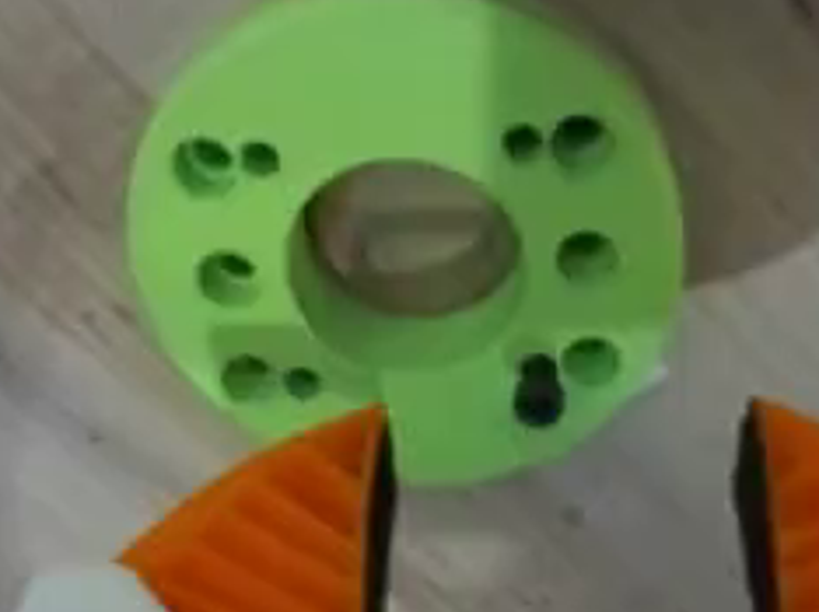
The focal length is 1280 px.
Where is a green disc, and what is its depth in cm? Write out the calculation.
Pixel: (393, 71)
Endpoints: (148, 134), (676, 298)
Apparent size = sqrt((676 - 148)**2 + (298 - 134)**2) = 553 px
Physical size ~ 8.6 cm
Distance from the camera = focal length * physical size / apparent size = 1280 * 8.6 / 553 = 19.9 cm
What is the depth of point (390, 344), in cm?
21.9
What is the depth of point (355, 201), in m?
0.217
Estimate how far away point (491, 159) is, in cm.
19.4
